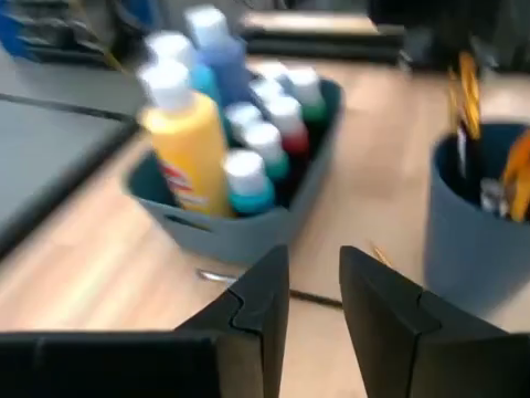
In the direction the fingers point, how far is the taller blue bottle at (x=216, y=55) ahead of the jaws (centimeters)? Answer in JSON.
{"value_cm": 21.9}
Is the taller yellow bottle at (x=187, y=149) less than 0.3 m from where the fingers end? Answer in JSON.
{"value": true}
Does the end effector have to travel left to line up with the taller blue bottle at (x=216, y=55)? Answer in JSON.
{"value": true}
